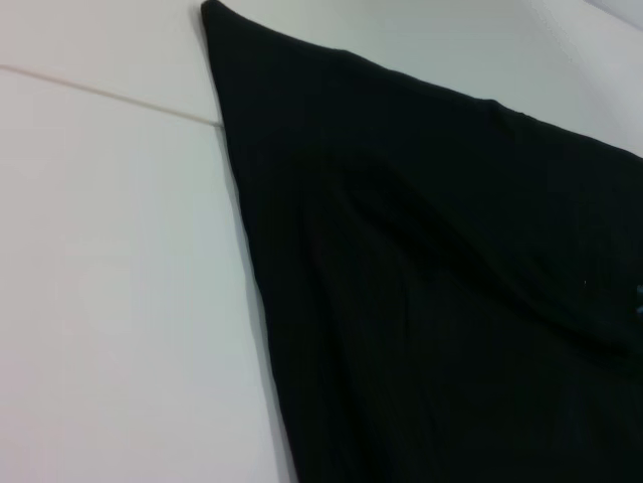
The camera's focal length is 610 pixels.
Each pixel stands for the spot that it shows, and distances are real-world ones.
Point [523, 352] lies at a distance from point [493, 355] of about 2.4 cm.
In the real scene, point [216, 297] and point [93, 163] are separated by 8.0 cm, point to point.
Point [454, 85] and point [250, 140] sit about 24.4 cm from each other.
